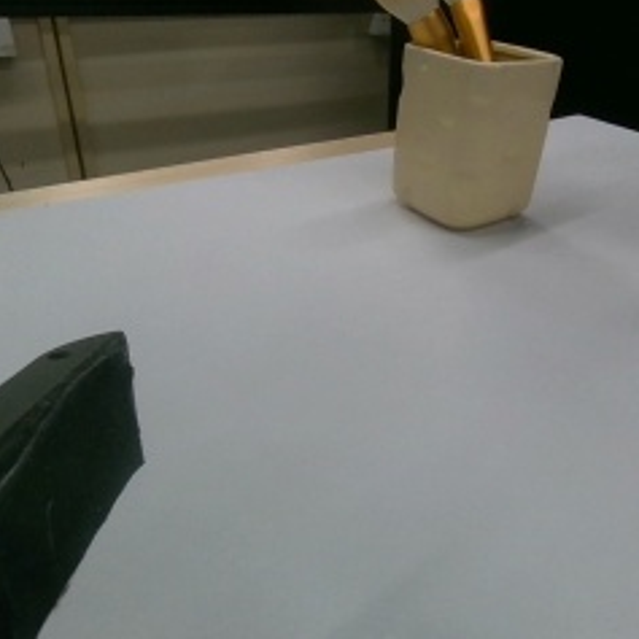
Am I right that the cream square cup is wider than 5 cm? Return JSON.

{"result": true}

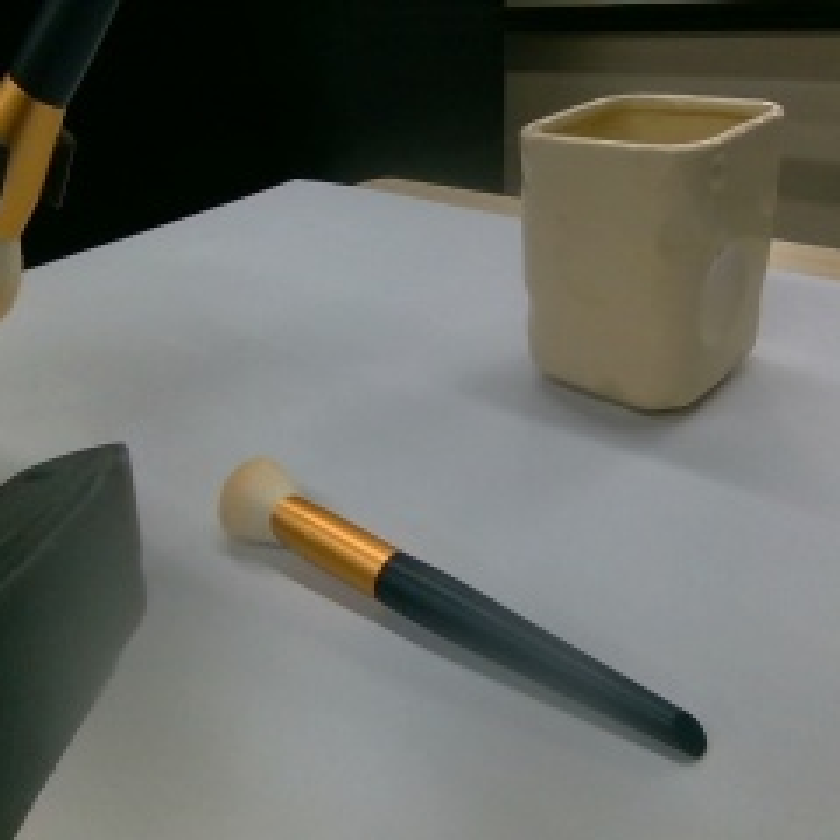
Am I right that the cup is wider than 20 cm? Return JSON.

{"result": false}

